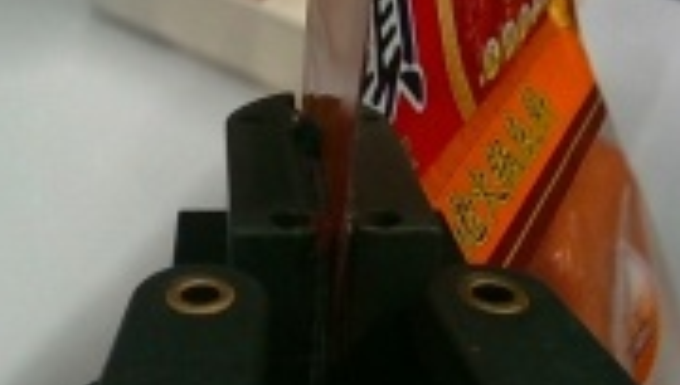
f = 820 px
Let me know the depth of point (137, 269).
I'd estimate 0.301 m.

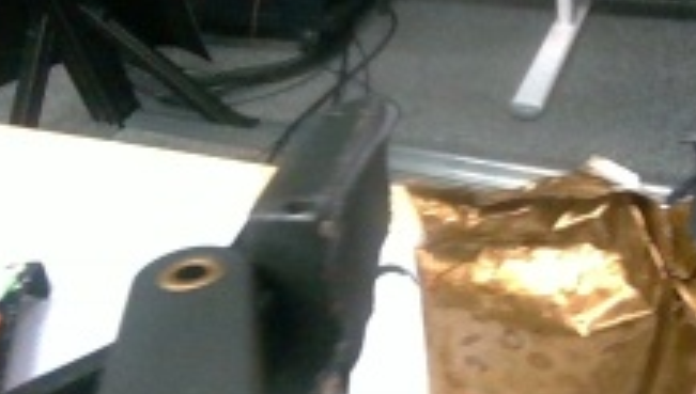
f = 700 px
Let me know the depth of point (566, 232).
I'd estimate 0.156 m.

